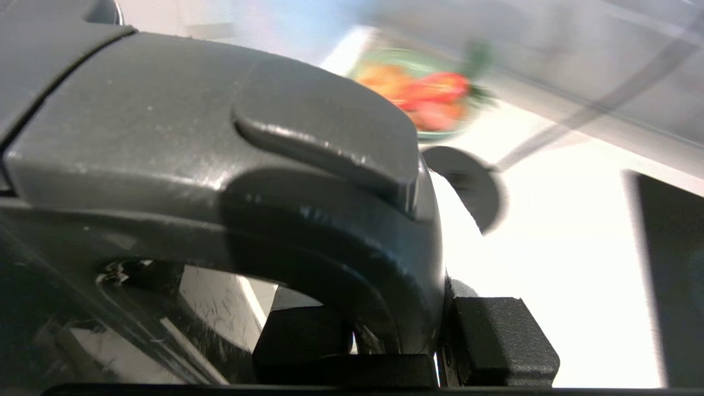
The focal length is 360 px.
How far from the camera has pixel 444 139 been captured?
1.810ft

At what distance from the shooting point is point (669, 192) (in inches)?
21.64

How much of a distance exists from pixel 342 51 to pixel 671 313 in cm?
59.6

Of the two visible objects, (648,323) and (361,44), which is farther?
(361,44)

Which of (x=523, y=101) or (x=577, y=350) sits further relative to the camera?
(x=523, y=101)

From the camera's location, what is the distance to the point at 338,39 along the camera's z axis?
62.2cm

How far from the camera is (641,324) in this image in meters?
0.418

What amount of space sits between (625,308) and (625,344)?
0.046 metres

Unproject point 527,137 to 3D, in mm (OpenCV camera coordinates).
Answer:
(288, -107, 588)

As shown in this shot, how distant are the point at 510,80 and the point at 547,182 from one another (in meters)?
0.179

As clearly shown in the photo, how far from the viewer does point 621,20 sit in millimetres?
475

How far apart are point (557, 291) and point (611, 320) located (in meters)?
0.066

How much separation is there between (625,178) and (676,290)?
18.9cm

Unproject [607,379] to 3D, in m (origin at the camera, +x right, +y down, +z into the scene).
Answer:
(0.269, 0.187, 0.372)

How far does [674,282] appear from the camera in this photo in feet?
1.500

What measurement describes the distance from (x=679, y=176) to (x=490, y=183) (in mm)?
345

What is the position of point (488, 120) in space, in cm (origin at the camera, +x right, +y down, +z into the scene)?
(22.4, -13.5, 58.7)

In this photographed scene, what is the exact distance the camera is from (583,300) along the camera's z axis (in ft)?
1.399

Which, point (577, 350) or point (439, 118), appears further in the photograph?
point (439, 118)

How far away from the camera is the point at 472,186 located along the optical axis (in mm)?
511

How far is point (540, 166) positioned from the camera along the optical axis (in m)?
0.557
